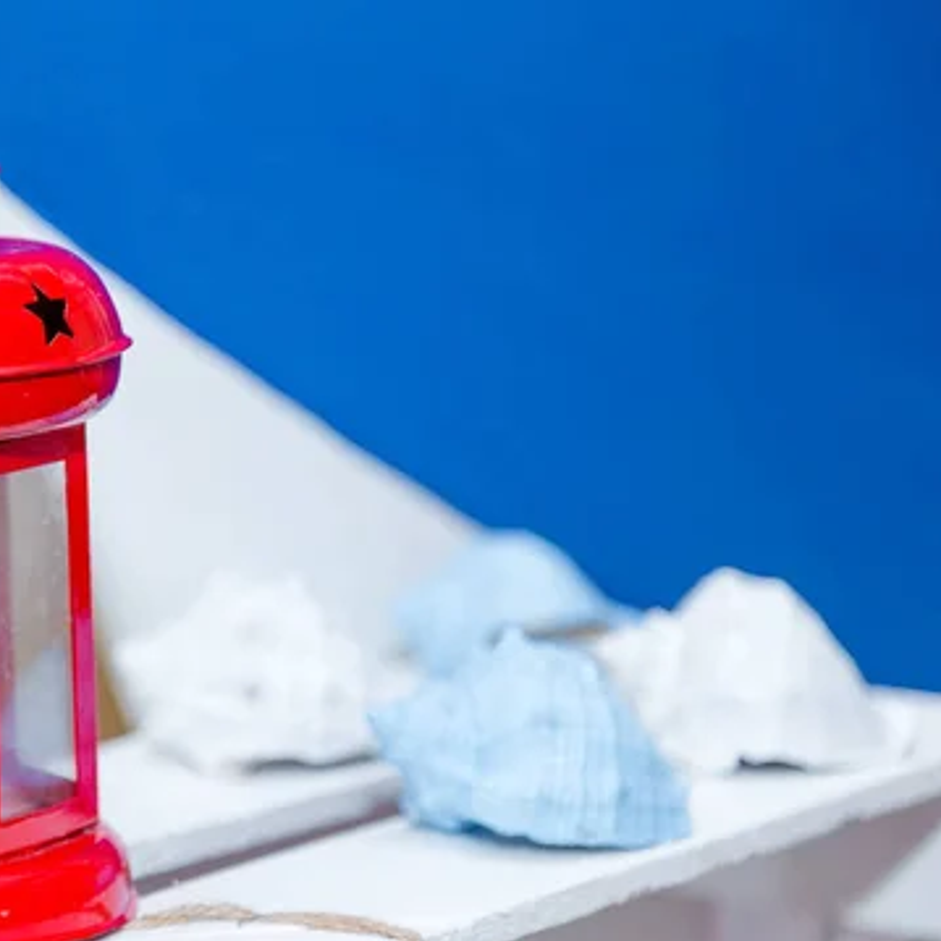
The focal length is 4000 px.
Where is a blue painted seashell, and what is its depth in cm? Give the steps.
Position in the image: (533, 753)
Edge pixels: (373, 711), (685, 795)
Size in the image = √((685 − 373)² + (795 − 711)²) = 323 px
Physical size ≈ 5.9 cm
Distance from the camera = focal length × physical size / size in the image = 4000 × 5.9 / 323 = 73.1 cm
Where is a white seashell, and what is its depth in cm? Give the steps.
Position in the image: (748, 682)
Edge pixels: (606, 635), (910, 735)
Size in the image = √((910 − 606)² + (735 − 635)²) = 320 px
Physical size ≈ 6.2 cm
Distance from the camera = focal length × physical size / size in the image = 4000 × 6.2 / 320 = 77.5 cm
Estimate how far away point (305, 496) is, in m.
0.866
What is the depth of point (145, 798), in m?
0.761
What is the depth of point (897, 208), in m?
0.835
